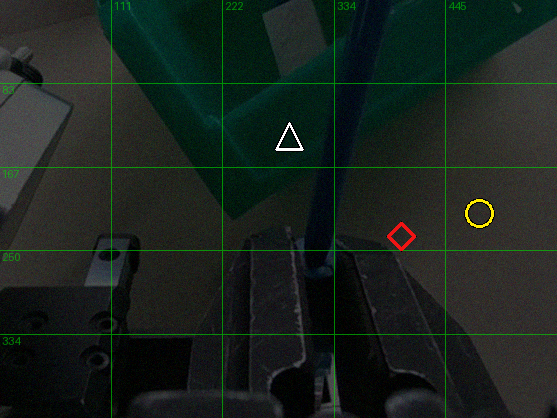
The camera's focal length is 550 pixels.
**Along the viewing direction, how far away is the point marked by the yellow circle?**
About 17 centimeters

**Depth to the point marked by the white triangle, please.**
About 17 centimeters

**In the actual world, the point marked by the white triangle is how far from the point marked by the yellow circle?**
About 6 centimeters

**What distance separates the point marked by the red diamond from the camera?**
About 18 centimeters

